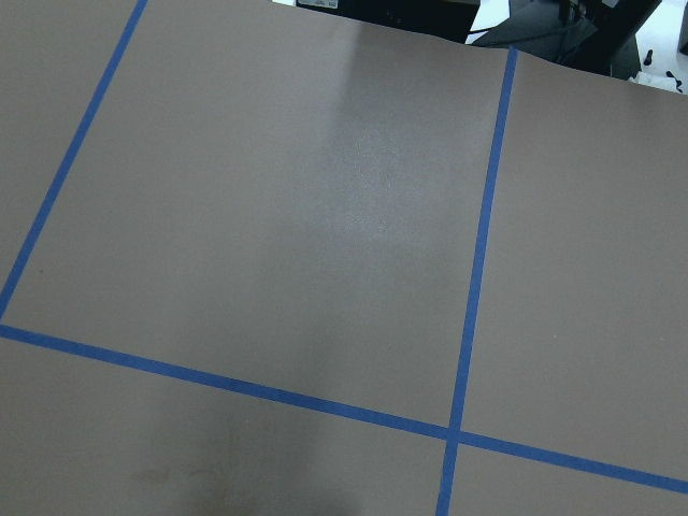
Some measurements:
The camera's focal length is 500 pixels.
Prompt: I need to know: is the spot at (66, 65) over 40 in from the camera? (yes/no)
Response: no

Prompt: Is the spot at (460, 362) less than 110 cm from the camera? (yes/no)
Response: yes

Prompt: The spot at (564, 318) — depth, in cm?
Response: 44.8 cm

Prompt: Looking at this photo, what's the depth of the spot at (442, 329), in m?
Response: 0.437 m

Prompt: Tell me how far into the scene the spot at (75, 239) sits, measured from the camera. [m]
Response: 0.440 m

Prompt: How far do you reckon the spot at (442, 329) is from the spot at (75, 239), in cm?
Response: 33.5 cm

